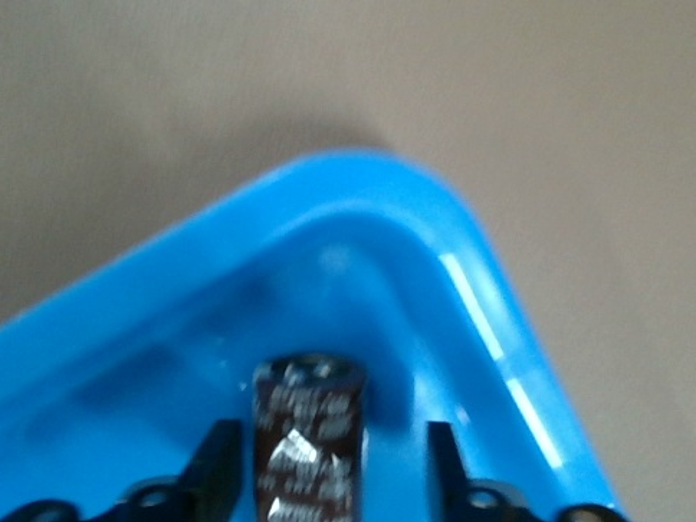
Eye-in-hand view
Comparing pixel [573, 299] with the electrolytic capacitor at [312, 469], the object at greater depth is pixel [573, 299].
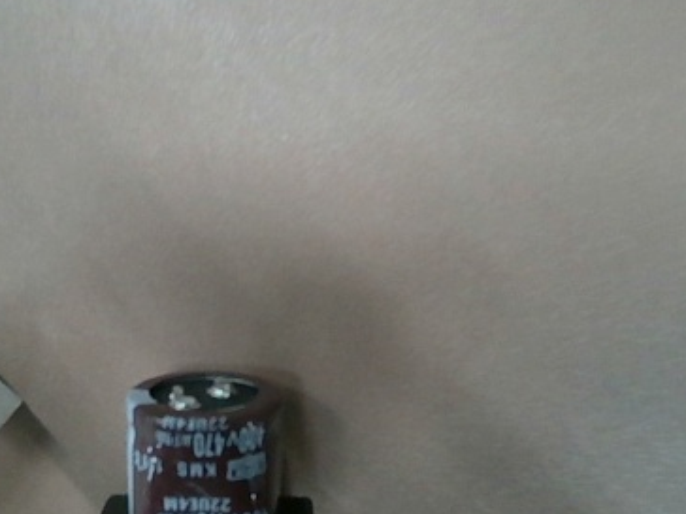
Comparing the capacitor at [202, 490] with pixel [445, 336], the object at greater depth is pixel [445, 336].
